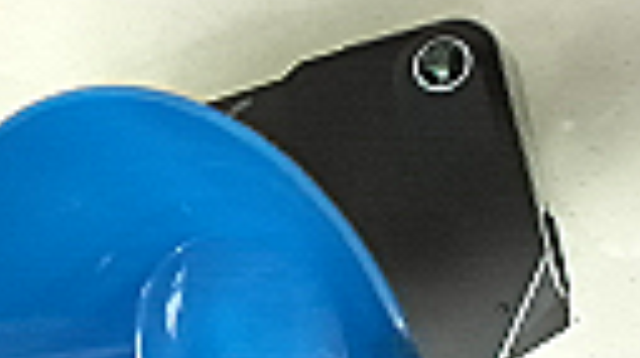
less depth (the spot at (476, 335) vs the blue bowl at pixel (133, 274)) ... blue bowl at pixel (133, 274)
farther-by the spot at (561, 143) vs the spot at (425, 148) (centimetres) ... 21.1
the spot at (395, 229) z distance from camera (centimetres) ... 43.1
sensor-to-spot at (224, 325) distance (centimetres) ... 18.2
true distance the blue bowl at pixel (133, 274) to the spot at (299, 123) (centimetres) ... 32.3
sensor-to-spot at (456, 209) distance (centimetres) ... 41.2
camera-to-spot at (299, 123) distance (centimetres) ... 49.3
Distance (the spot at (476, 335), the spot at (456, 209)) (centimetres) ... 11.0
